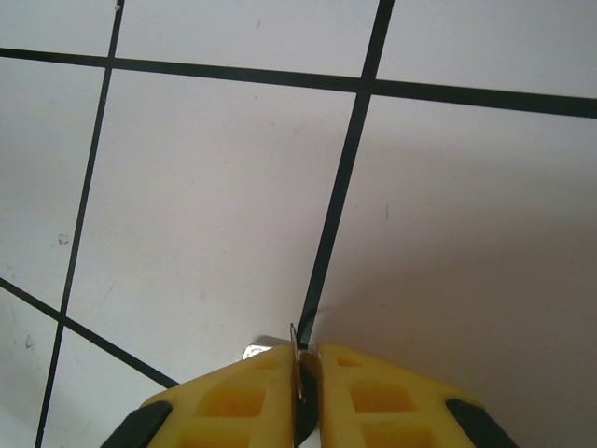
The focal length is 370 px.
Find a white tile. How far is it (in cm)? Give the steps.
Pixel: (48, 100)
Opposite edges: (27, 291), (51, 65)
Size in pixels = sqrt((51 - 27)**2 + (291 - 65)**2) = 227 px
Actual size ~ 9.5 cm
Distance = focal length * actual size / size in pixels = 370 * 9.5 / 227 = 15.5 cm
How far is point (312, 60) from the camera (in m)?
0.099
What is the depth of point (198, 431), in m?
0.058
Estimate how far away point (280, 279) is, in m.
0.102
